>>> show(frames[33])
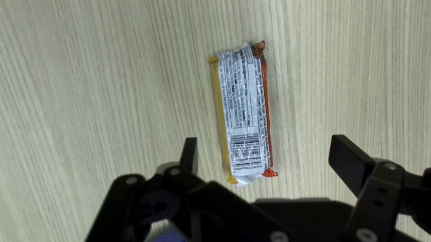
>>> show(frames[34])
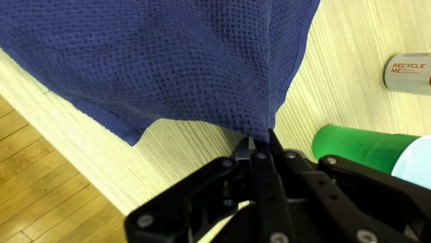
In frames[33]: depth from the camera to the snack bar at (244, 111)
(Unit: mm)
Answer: about 200 mm
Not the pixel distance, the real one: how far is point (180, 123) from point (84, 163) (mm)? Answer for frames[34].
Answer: about 98 mm
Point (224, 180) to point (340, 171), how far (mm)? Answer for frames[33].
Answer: about 124 mm
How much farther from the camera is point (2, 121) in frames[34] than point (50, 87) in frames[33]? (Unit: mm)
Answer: 546 mm
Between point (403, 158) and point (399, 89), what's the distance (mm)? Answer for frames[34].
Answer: about 169 mm
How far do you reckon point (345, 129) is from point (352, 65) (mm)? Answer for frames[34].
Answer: about 95 mm
